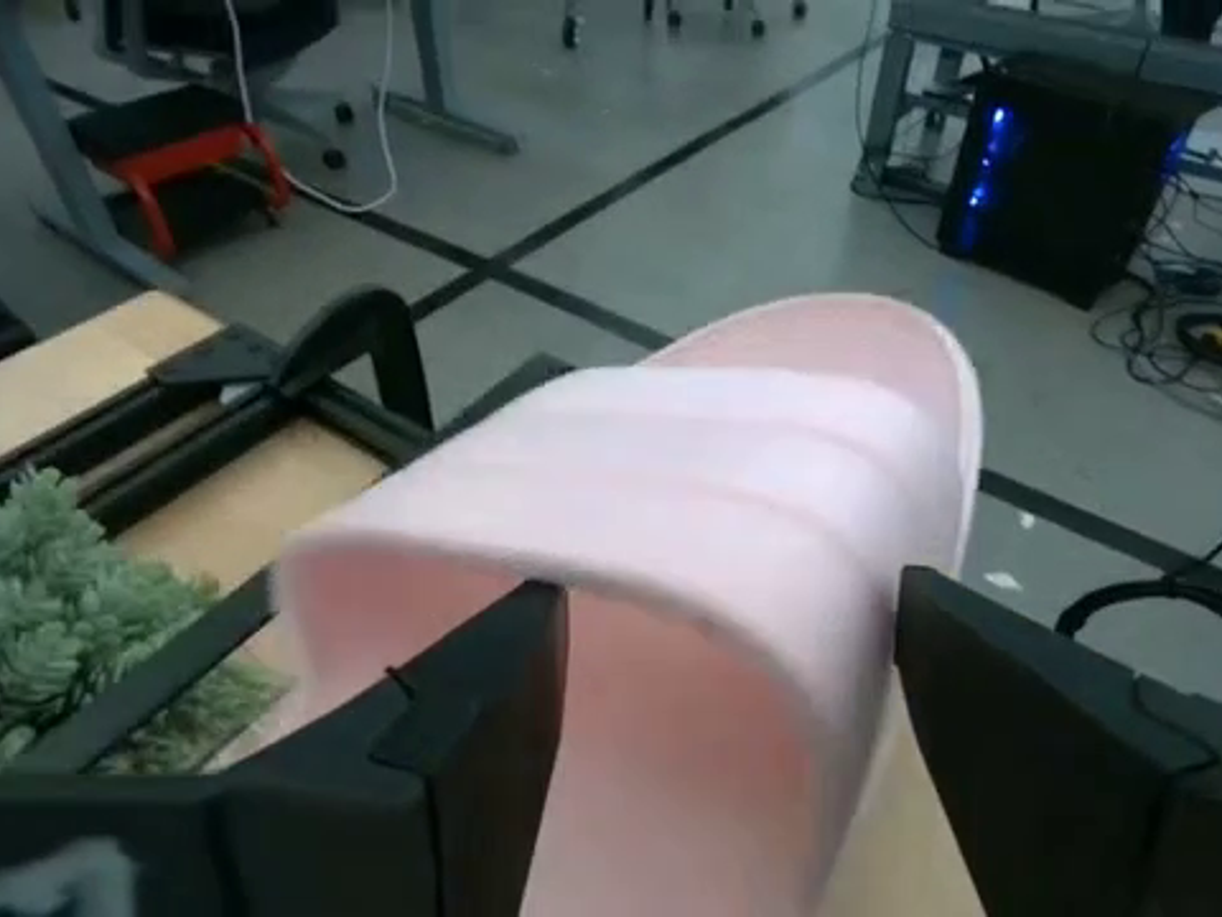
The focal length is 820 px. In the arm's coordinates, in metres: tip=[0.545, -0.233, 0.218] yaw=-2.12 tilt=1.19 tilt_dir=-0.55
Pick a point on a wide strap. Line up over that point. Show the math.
Wide strap: at (673, 513)
Where the gripper would land: (729, 602)
Gap right in the picture ≈ -0.008 m
Gap up in the picture ≈ 0.005 m
Picture right, in the arm's axes = (cos(yaw), sin(yaw)) = (cos(-2.12), sin(-2.12)) = (-0.522, -0.853)
Picture up, in the arm's axes = (-sin(yaw), cos(yaw)) = (0.853, -0.522)
Move = gap right × picture right + gap up × picture up = -0.008 × (-0.522, -0.853) + 0.005 × (0.853, -0.522) = (0.008, 0.004) m
Target = tip + move = (0.545, -0.233) + (0.008, 0.004) = (0.553, -0.229) m
Distance to move = √(0.008² + 0.004²) = 0.009 m
Already lined up (within 0.02 m)? 0.009 < 0.02, so yes
